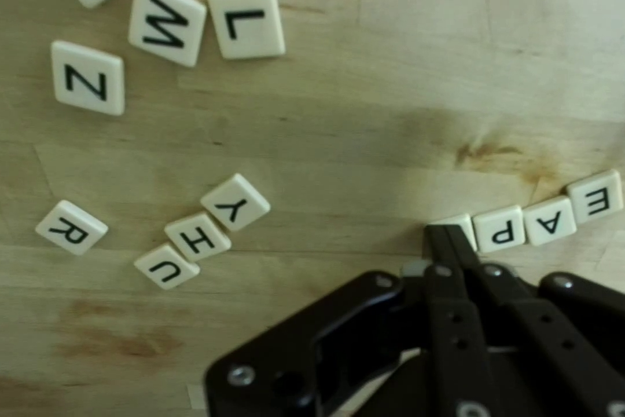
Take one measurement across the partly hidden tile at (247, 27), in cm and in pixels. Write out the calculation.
Actual span: about 1.9 cm
Opposite edges: (216, 30), (280, 24)
Span in pixels = sqrt((280 - 216)^2 + (30 - 24)^2) = 64 px
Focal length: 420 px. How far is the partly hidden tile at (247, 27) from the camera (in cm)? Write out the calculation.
Distance = focal length * actual span / span in pixels = 420 * 1.9 / 64 = 12.5 cm
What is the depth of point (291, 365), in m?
0.089
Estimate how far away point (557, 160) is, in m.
0.158
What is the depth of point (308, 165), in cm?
15.4
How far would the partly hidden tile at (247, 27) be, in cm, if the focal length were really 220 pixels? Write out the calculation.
Distance = focal length * actual span / span in pixels = 220 * 1.9 / 64 = 6.5 cm
